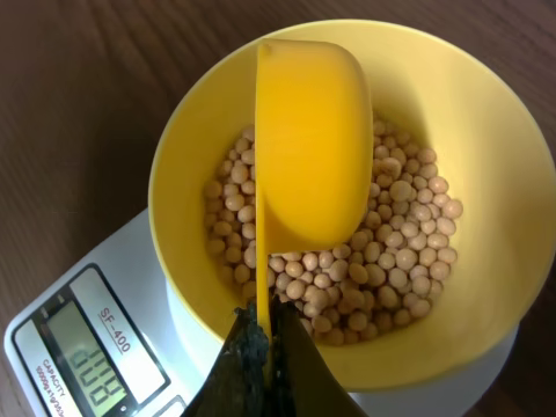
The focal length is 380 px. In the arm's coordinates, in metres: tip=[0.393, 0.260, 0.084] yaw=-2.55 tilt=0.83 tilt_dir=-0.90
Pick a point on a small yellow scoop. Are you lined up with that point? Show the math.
Small yellow scoop: pixel (312, 105)
Spot straight below the gripper: (272, 353)
Offset right in the image ~ 0.016 m
Offset up in the image ~ 0.051 m
Image right, in the arm's axes = (cos(yaw), sin(yaw)) = (cos(-2.55), sin(-2.55)) = (-0.830, -0.558)
Image up, in the arm's axes = (-sin(yaw), cos(yaw)) = (0.558, -0.830)
Move = offset right * image right + offset up * image up = 0.016 * (-0.830, -0.558) + 0.051 * (0.558, -0.830) = (0.015, -0.051) m
Goal = tip + move = (0.393, 0.260) + (0.015, -0.051) = (0.408, 0.209) m
Distance to move = sqrt(0.015**2 + (-0.051)**2) = 0.053 m
Lined up (within 0.02 m)? 0.053 >= 0.02, so no
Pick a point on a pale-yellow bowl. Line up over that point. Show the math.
Pale-yellow bowl: pixel (443, 96)
Spot straight below the gripper: (272, 353)
Offset right in the image ~ 0.065 m
Offset up in the image ~ 0.082 m
Image right, in the arm's axes = (cos(yaw), sin(yaw)) = (cos(-2.55), sin(-2.55)) = (-0.830, -0.558)
Image up, in the arm's axes = (-sin(yaw), cos(yaw)) = (0.558, -0.830)
Move = offset right * image right + offset up * image up = 0.065 * (-0.830, -0.558) + 0.082 * (0.558, -0.830) = (-0.008, -0.104) m
Goal = tip + move = (0.393, 0.260) + (-0.008, -0.104) = (0.385, 0.156) m
Distance to move = sqrt((-0.008)**2 + (-0.104)**2) = 0.104 m
Lined up before moving (within 0.02 m)? 0.104 >= 0.02, so no
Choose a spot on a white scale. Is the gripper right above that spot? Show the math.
White scale: pixel (111, 351)
Spot straight below the gripper: (272, 353)
Offset right in the image ~ -0.071 m
Offset up in the image ~ 0.000 m
Image right, in the arm's axes = (cos(yaw), sin(yaw)) = (cos(-2.55), sin(-2.55)) = (-0.830, -0.558)
Image up, in the arm's axes = (-sin(yaw), cos(yaw)) = (0.558, -0.830)
Move = offset right * image right + offset up * image up = -0.071 * (-0.830, -0.558) + 0.000 * (0.558, -0.830) = (0.059, 0.040) m
Goal = tip + move = (0.393, 0.260) + (0.059, 0.040) = (0.452, 0.300) m
Distance to move = sqrt(0.059**2 + 0.040**2) = 0.071 m
Lined up (within 0.02 m)? 0.071 >= 0.02, so no
